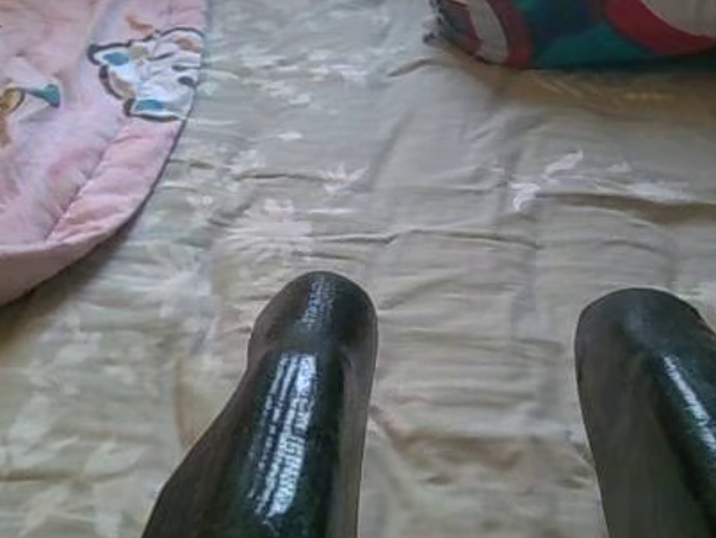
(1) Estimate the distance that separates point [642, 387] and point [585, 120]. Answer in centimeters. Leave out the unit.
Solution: 82.5
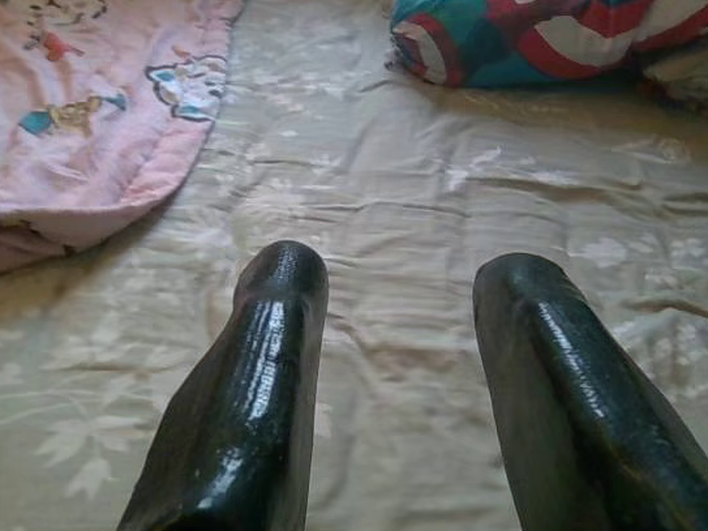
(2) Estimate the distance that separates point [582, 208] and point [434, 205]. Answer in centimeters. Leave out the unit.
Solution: 21.7
